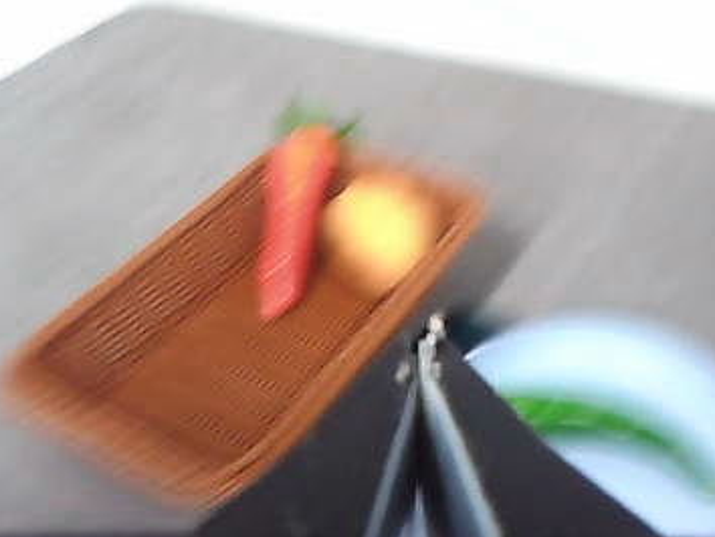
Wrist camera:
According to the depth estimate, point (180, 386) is 60.0 cm from the camera.
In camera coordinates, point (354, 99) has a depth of 85.5 cm.
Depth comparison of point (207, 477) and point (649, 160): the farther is point (649, 160).
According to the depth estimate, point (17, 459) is 59.0 cm from the camera.
